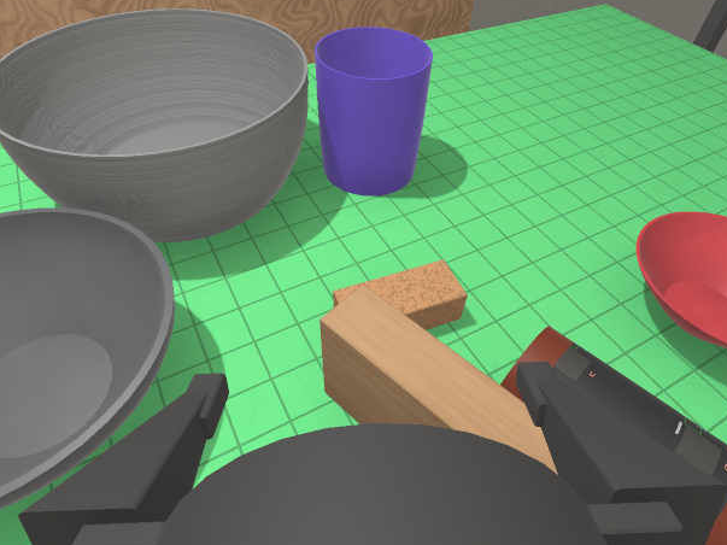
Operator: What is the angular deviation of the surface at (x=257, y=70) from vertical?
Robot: 12°
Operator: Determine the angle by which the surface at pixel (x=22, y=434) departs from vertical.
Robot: 90°
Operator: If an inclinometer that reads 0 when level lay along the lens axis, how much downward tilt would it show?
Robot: 49°
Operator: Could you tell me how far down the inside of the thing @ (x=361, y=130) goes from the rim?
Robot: 10.3cm
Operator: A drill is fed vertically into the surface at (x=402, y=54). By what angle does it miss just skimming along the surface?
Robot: 0°
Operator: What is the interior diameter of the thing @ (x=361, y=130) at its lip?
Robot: 8.6cm
